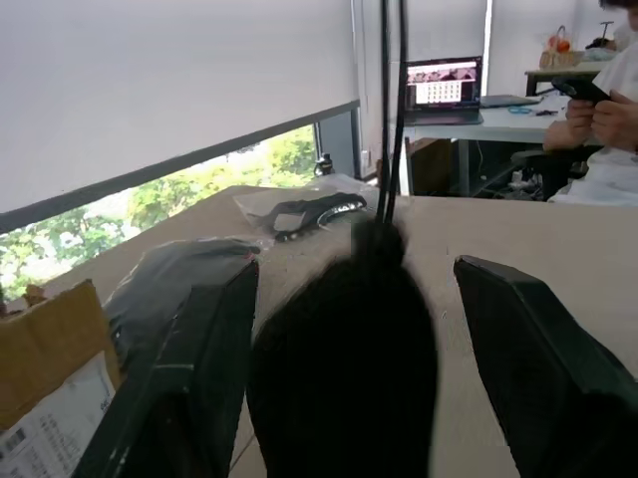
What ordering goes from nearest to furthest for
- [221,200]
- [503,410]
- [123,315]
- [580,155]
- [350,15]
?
[503,410] → [123,315] → [221,200] → [580,155] → [350,15]

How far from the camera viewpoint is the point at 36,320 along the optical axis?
18.7 centimetres

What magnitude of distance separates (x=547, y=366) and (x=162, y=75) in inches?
33.00

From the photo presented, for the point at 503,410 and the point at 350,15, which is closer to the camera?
the point at 503,410

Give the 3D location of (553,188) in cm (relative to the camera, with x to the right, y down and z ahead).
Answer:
(61.8, -13.8, 102.7)

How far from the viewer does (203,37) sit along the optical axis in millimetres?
814

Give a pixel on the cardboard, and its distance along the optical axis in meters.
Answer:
(50, 419), 0.199 meters

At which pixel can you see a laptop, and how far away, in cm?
(444, 82), 143.6 cm

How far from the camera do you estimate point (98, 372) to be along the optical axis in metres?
0.224

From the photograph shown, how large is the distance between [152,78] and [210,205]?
27.9cm

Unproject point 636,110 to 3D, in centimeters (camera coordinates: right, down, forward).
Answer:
(65.3, -27.1, 79.9)

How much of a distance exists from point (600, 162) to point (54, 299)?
1041 mm

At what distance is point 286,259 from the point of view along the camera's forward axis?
1.574 feet

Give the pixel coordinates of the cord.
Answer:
(401, 111)

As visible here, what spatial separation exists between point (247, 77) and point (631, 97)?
2.837 ft

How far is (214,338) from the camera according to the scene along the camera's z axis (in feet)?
0.216

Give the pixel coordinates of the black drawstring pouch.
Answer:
[344,369]

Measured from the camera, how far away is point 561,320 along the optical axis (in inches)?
2.62

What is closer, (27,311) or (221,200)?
(27,311)

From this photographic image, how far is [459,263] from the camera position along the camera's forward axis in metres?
0.101

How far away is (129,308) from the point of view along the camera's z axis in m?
0.323
